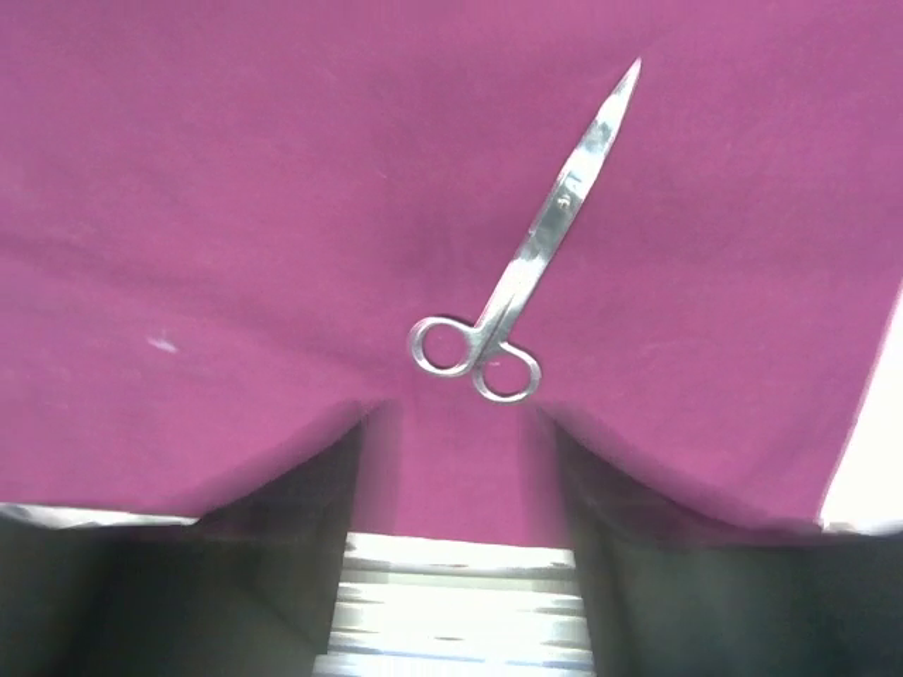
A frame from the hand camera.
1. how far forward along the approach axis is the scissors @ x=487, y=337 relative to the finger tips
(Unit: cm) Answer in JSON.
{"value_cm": 6.4}
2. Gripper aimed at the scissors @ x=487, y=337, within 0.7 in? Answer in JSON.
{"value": false}
